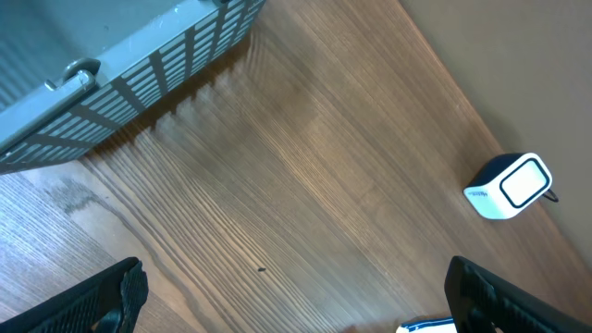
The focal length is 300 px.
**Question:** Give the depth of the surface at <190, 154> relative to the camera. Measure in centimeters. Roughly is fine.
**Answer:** About 45 cm from the camera.

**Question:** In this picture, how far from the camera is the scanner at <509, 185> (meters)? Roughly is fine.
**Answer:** The camera is 0.55 m from the scanner at <509, 185>.

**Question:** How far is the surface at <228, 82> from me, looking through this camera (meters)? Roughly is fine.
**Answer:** Estimated at 0.47 m.

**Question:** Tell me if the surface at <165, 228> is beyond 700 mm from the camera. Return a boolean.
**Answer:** false

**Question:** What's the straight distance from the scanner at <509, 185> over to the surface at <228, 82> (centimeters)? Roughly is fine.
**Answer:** That's roughly 53 cm.

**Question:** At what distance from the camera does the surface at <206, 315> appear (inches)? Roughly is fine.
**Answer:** Looks like 18 in.

